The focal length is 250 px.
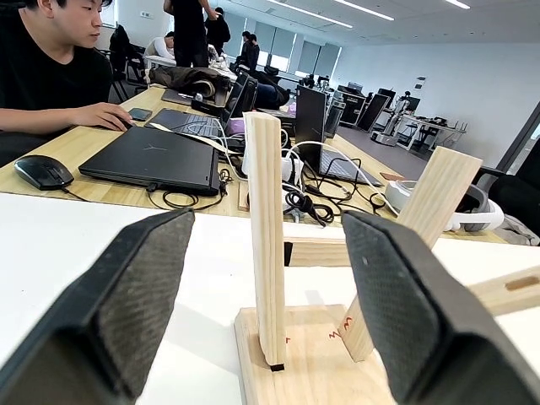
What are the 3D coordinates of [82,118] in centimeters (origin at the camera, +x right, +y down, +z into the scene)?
(-52.2, -25.4, 72.0)

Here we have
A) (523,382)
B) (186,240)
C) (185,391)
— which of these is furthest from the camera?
(185,391)

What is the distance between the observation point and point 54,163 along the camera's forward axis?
448 mm

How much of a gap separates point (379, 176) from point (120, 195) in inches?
35.22

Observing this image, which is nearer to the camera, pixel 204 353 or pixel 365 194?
pixel 204 353

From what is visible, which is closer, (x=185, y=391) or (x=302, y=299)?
(x=185, y=391)

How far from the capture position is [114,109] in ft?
2.482

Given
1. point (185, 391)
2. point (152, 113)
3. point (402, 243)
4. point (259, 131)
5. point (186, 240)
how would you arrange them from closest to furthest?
point (402, 243), point (186, 240), point (259, 131), point (185, 391), point (152, 113)

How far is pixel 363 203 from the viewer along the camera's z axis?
71.6 centimetres

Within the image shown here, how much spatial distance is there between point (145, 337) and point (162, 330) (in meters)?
0.010

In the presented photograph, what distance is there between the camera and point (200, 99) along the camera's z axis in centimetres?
142.5

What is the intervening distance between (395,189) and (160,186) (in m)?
0.588

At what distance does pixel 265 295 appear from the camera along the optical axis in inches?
6.58

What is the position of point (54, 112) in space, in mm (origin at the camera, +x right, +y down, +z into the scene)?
(-589, -265, 703)

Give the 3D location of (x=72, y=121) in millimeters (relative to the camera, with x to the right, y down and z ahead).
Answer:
(-543, -244, 712)

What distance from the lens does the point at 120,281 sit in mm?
58

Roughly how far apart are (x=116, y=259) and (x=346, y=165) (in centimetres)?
100.7

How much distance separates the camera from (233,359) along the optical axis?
250 mm

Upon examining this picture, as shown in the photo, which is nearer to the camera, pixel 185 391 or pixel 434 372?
pixel 434 372

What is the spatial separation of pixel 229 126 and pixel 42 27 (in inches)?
24.03

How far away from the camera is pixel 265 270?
15.8cm

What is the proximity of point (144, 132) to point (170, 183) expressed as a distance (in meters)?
0.319

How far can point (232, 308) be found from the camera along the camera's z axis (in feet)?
0.983
